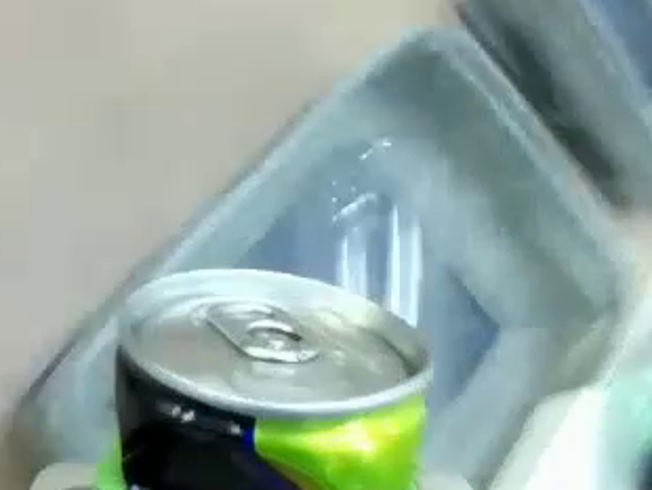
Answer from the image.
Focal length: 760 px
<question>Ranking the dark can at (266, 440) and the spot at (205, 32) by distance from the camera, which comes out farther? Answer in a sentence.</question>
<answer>The spot at (205, 32), it's more distant.</answer>
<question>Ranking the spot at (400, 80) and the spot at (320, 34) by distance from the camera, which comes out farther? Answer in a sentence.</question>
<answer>The spot at (320, 34), it's more distant.</answer>
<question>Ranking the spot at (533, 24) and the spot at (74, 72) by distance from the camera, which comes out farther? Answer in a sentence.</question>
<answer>The spot at (533, 24), it's more distant.</answer>
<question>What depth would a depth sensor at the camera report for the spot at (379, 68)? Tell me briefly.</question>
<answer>Estimated at 40.9 centimetres.</answer>
